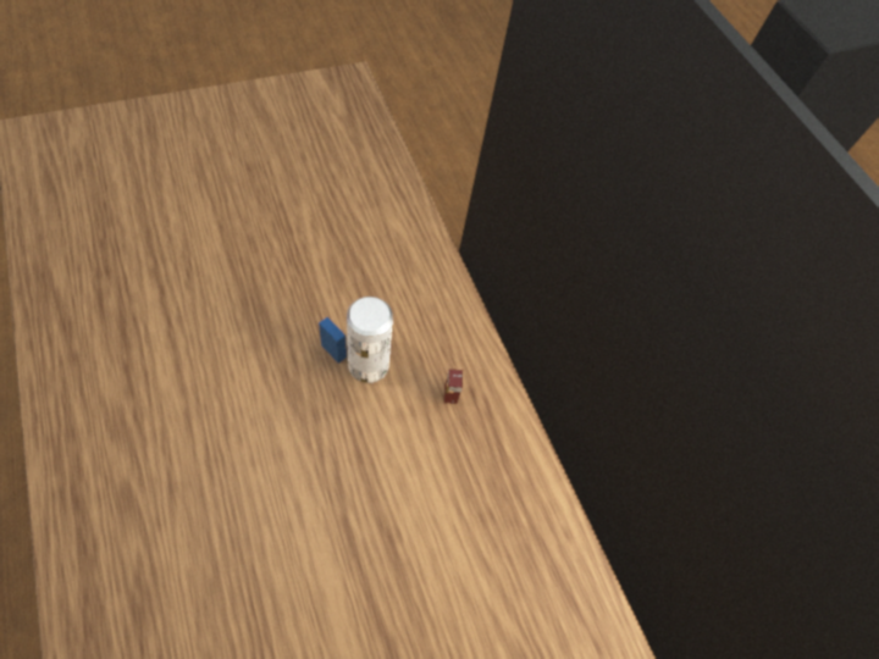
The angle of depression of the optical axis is 59°.
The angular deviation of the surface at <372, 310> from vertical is 90°.
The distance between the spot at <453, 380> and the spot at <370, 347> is 12cm.
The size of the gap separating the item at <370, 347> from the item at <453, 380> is 8cm.
